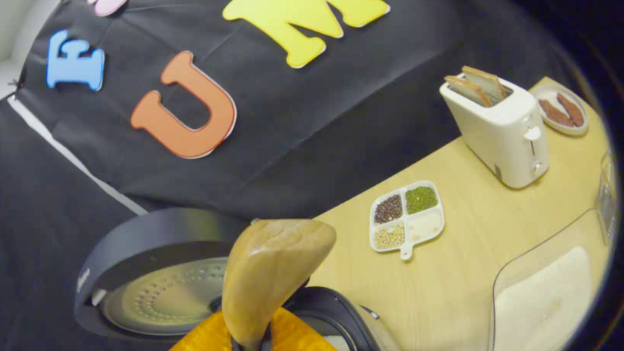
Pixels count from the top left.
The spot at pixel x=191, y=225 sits 5.7 inches from the camera.
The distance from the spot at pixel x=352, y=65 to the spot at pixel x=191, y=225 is 23.8 inches.
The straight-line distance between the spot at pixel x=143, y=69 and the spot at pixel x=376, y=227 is 31.7 inches.
